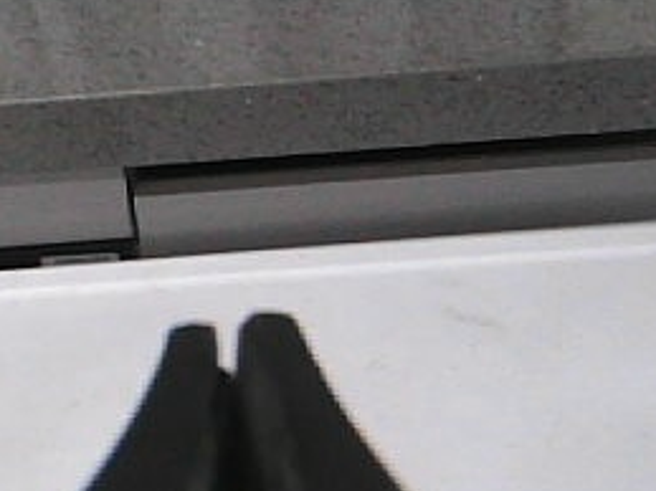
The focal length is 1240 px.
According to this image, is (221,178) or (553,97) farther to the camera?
(221,178)

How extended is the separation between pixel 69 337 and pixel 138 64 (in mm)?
129

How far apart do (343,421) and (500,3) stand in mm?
531

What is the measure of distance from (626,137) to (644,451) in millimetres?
178

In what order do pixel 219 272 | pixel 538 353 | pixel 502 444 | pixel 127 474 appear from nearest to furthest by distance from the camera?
pixel 127 474 → pixel 502 444 → pixel 538 353 → pixel 219 272

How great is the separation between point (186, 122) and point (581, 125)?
0.177 m

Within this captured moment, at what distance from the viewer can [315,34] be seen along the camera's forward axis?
591 mm

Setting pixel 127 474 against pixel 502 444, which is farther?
pixel 502 444

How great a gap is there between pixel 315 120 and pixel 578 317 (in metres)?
0.141

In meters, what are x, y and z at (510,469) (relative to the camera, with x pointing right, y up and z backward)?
(0.066, -0.081, -0.483)

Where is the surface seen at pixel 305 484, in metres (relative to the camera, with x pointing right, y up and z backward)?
(-0.002, -0.016, -0.086)

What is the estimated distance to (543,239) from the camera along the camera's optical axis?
1.975 feet

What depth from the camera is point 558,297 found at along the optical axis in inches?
22.26

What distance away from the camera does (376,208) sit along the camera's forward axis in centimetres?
61.0

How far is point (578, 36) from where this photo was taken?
1.866ft

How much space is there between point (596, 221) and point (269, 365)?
534 mm

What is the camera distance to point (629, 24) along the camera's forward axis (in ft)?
1.887

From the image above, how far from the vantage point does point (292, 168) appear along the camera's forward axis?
608mm

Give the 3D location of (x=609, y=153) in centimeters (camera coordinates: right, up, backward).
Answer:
(13.3, 4.5, -60.5)

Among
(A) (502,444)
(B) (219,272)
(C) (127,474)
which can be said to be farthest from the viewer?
(B) (219,272)

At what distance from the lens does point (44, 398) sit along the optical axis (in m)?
0.530

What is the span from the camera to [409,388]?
52.2cm

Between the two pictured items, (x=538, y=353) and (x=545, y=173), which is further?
(x=545, y=173)
